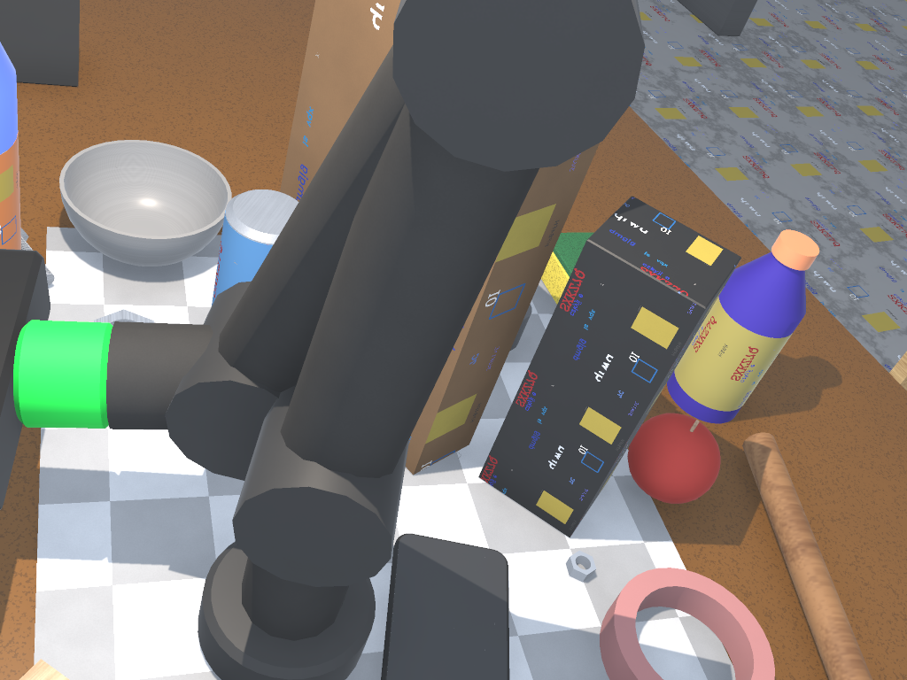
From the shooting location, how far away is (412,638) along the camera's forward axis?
55.3cm

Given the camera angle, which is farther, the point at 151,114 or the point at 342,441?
the point at 151,114

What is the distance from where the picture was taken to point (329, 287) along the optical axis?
0.388m

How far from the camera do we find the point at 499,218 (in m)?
0.329

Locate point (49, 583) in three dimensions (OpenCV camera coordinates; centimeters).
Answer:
(-21.9, 13.2, 52.6)

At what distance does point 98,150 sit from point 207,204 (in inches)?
3.45

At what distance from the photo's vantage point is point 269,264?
1.353 ft

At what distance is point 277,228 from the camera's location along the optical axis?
1.918 ft

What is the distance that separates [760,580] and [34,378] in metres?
0.483

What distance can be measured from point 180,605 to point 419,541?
0.147m

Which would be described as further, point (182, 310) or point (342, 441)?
point (182, 310)

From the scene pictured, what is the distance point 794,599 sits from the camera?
0.664 meters

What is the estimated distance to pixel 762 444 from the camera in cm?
73.4

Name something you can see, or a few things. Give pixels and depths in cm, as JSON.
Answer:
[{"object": "bowl", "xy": [144, 200], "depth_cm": 76.5}, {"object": "bottle", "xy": [744, 331], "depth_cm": 71.5}]

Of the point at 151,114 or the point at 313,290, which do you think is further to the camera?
the point at 151,114

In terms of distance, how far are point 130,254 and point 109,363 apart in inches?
9.45

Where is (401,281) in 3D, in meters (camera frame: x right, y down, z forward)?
(-0.018, -0.021, 0.342)

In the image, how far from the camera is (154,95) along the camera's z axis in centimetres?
89.8
